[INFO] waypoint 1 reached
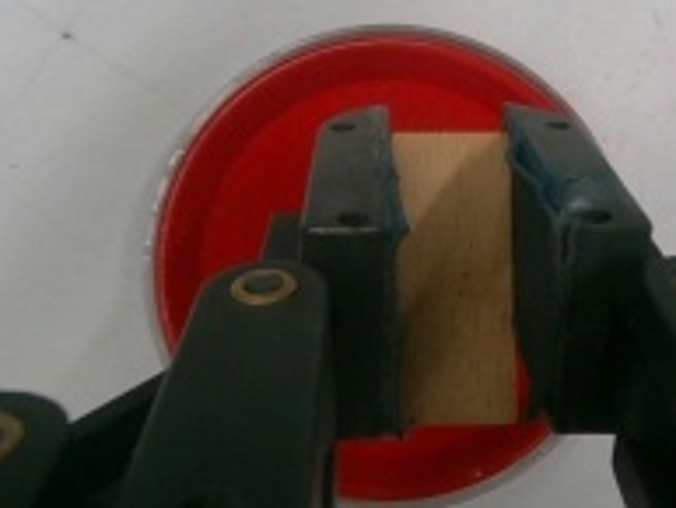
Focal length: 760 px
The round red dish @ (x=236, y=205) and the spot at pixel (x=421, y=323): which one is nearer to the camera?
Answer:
the spot at pixel (x=421, y=323)
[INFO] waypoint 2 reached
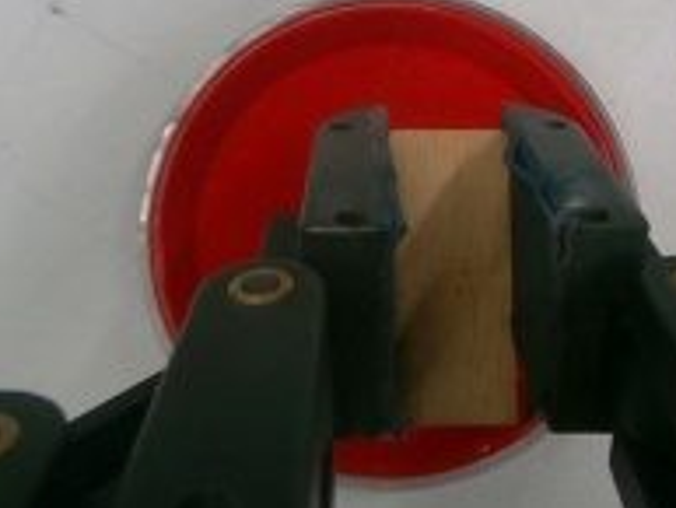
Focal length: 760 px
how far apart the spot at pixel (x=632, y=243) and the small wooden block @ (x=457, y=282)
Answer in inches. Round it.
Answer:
1 in
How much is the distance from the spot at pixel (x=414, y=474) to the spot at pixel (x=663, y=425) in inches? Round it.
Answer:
2 in
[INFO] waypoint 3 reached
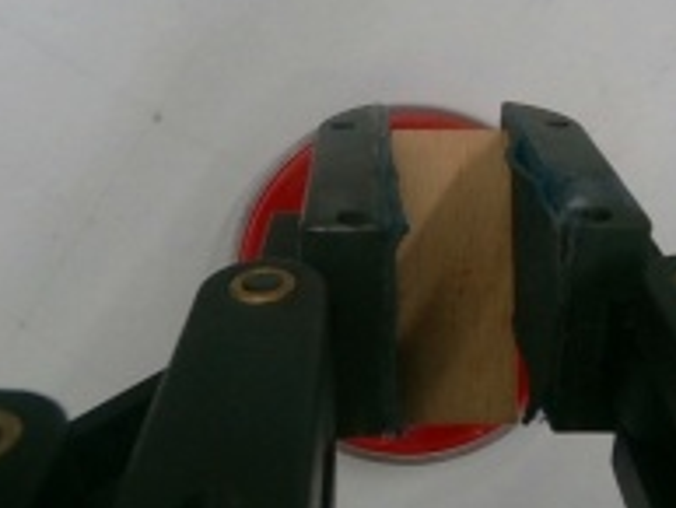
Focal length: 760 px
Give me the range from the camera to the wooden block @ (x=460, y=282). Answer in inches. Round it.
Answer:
4 in
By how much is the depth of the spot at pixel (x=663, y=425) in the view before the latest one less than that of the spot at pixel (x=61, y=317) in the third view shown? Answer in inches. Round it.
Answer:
5 in
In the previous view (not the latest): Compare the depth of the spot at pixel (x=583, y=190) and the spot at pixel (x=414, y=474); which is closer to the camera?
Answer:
the spot at pixel (x=583, y=190)
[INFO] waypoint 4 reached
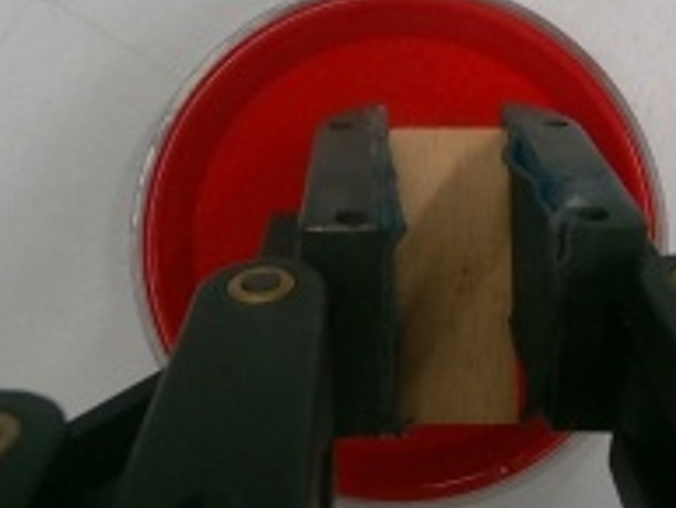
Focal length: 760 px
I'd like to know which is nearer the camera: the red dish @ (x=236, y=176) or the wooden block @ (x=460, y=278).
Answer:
the wooden block
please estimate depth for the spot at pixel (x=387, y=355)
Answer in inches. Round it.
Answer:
3 in
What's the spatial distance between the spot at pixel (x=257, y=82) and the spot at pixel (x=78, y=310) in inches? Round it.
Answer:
2 in
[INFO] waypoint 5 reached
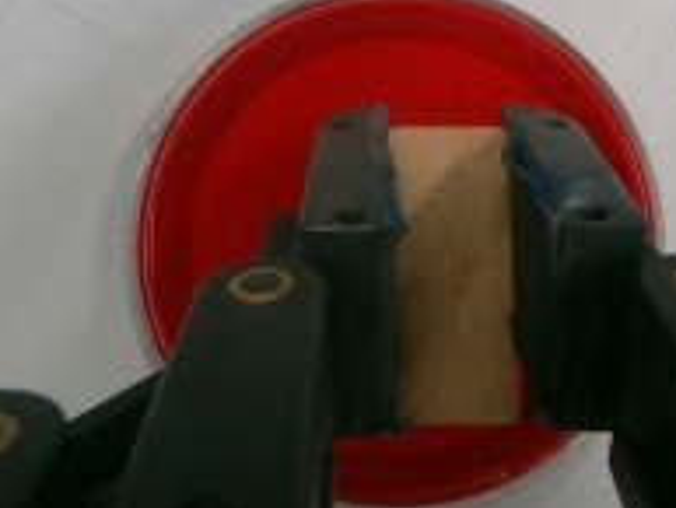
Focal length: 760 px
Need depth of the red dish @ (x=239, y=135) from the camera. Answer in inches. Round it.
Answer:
4 in
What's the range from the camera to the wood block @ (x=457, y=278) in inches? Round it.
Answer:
4 in
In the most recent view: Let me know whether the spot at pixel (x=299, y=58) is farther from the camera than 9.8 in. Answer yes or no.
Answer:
no
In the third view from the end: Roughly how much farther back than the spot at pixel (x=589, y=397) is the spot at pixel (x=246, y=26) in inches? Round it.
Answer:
4 in
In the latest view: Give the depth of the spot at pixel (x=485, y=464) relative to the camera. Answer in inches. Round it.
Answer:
4 in
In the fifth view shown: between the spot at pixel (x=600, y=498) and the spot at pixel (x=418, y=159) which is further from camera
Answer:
the spot at pixel (x=600, y=498)
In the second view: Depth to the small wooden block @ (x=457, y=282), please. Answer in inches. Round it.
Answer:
4 in
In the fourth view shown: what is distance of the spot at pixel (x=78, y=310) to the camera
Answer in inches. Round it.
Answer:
5 in
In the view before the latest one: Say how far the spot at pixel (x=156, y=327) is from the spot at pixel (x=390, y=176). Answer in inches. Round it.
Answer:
2 in
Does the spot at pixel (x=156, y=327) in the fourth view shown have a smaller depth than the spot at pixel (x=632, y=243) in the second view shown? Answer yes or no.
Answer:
no
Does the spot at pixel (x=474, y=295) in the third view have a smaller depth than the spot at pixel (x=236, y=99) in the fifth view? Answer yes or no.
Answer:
yes
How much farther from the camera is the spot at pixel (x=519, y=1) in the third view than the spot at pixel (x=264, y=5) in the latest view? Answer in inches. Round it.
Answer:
2 in
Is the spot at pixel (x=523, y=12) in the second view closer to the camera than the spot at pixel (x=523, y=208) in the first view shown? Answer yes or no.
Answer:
no
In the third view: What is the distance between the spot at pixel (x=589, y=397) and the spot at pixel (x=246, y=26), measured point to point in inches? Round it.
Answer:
6 in
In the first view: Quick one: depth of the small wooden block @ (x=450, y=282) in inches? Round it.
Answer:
4 in
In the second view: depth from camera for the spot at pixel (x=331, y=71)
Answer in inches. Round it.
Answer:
5 in
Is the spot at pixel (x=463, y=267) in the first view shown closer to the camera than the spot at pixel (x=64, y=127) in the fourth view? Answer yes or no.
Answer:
yes
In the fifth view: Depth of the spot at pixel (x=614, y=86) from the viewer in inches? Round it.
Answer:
5 in
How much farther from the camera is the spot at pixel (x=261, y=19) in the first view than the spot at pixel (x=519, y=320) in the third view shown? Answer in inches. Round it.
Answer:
2 in
